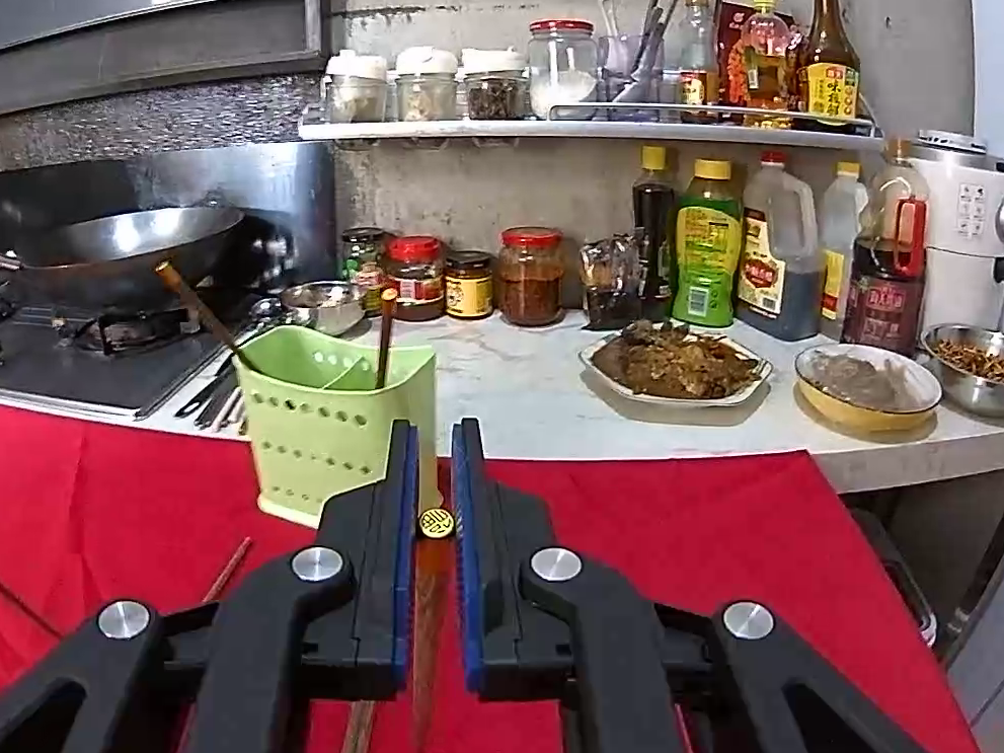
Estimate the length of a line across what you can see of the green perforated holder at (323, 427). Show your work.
True span ~ 14.6 cm
Edges: (244, 425), (436, 425)
Span in the image = 436 - 244 = 192 px
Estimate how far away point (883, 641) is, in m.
0.28
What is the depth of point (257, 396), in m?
0.45
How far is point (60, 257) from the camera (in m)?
0.85
